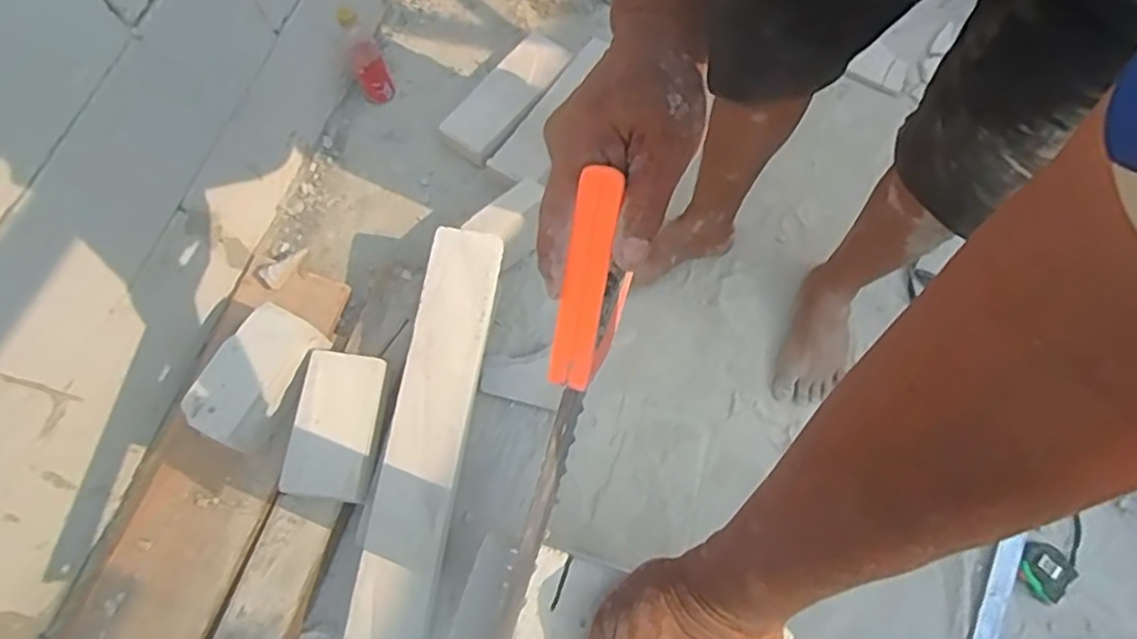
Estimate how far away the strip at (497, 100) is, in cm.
126.2
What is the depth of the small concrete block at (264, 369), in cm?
98.2
